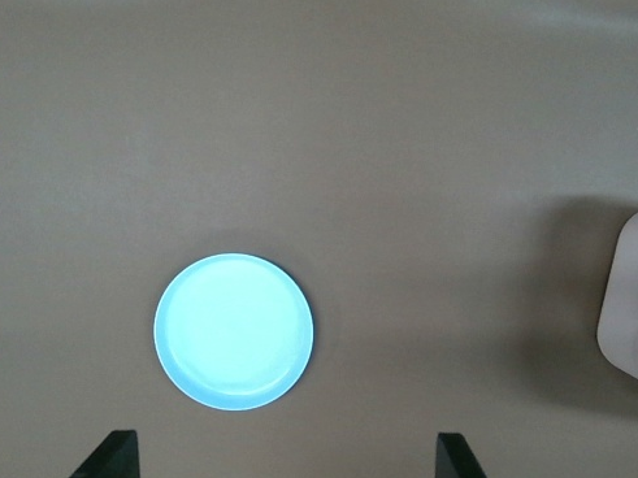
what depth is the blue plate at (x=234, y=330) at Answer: 23.4 inches
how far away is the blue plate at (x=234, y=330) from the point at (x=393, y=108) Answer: 12.6 inches
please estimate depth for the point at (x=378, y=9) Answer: 23.4 inches
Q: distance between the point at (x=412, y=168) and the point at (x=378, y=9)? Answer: 7.3 inches
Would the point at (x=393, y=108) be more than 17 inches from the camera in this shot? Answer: yes
